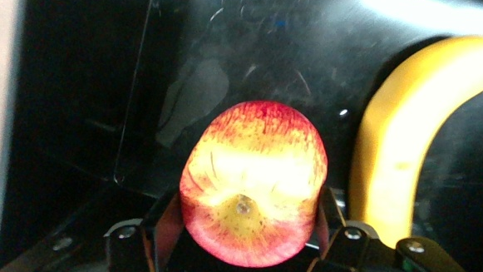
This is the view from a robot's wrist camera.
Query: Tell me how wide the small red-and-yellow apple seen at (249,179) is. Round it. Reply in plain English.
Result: Close to 6 cm.
